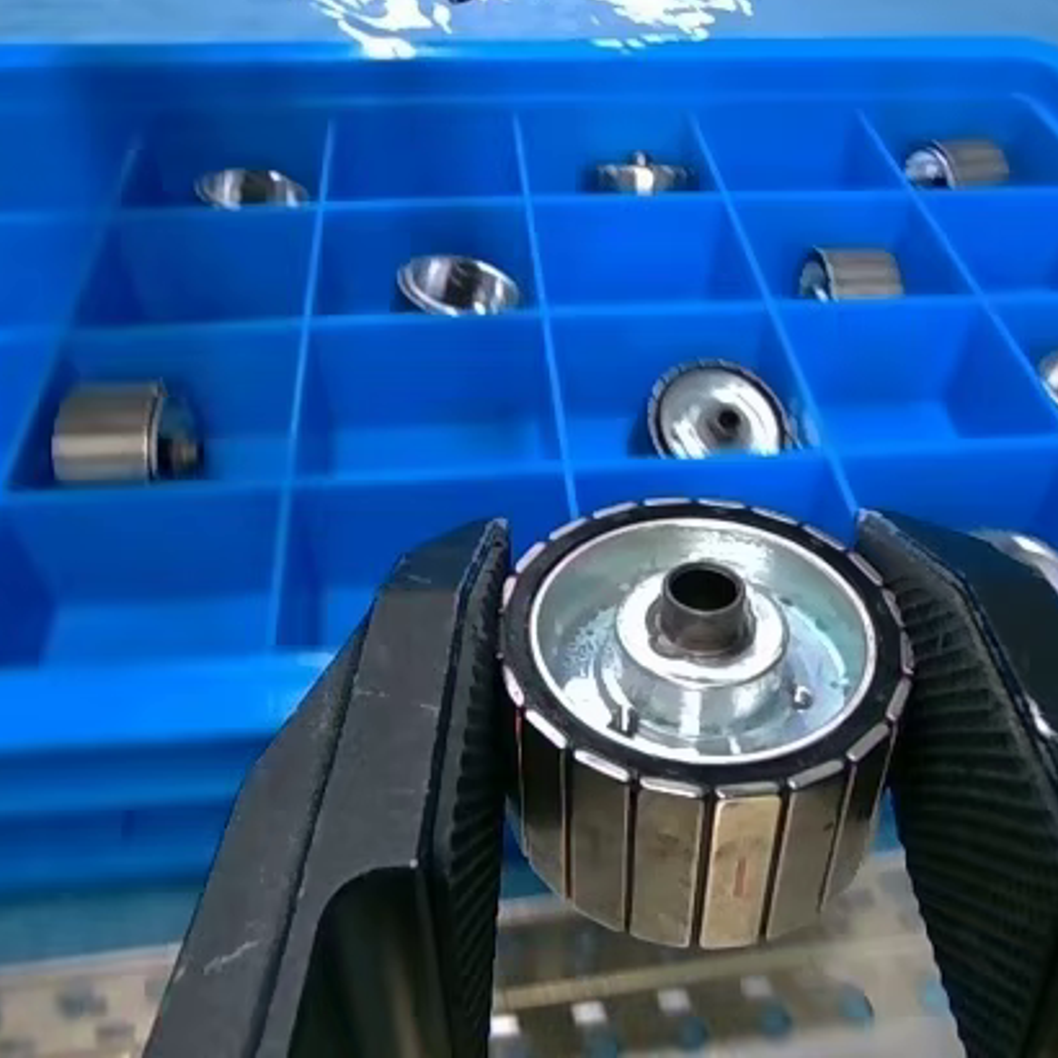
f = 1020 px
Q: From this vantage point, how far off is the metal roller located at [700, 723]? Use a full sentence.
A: The metal roller located at [700, 723] is at a depth of 7.4 centimeters.
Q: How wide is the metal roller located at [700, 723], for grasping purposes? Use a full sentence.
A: The metal roller located at [700, 723] has a width of 2.8 centimeters.
